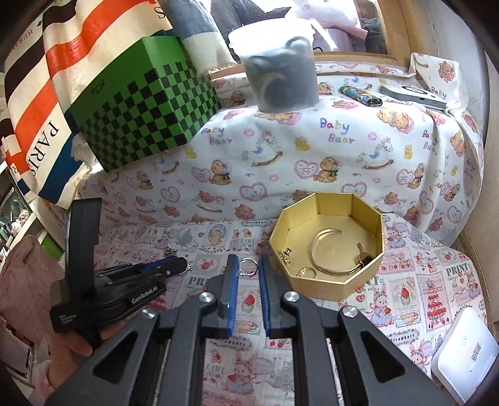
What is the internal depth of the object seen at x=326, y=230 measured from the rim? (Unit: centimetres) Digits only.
4
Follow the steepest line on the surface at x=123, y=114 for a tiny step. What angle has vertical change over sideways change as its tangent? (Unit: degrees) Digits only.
86
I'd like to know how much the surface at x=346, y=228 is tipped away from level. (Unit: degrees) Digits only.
4
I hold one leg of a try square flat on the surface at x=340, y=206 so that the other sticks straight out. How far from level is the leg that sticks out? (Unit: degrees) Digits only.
0
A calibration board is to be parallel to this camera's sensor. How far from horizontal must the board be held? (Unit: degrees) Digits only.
53
